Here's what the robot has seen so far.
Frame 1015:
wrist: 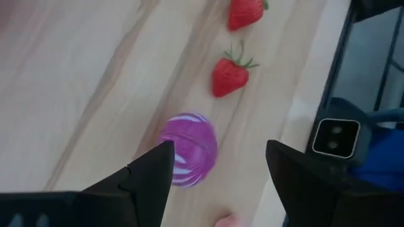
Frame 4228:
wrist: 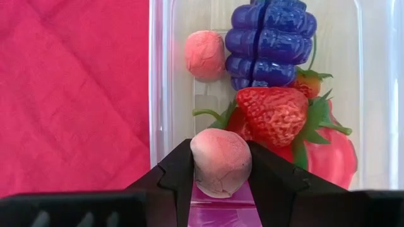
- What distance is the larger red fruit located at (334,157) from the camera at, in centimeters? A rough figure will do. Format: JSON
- {"value_cm": 10}
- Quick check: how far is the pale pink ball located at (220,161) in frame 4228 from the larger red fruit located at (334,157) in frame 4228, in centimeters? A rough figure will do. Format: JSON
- {"value_cm": 6}
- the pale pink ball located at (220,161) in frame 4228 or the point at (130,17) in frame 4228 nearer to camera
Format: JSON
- {"value": "pale pink ball located at (220,161) in frame 4228"}
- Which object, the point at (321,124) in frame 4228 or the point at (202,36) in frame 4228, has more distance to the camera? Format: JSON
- {"value": "point at (202,36) in frame 4228"}
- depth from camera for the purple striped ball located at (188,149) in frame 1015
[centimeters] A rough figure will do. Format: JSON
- {"value_cm": 14}
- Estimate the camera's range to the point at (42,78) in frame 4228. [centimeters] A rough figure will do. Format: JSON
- {"value_cm": 13}
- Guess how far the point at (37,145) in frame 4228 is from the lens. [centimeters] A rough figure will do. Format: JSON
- {"value_cm": 13}
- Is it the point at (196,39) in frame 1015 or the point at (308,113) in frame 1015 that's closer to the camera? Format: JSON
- {"value": "point at (196,39) in frame 1015"}
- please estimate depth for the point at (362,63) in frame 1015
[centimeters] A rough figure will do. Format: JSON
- {"value_cm": 153}
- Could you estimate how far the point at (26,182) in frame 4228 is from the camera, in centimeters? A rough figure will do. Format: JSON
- {"value_cm": 13}
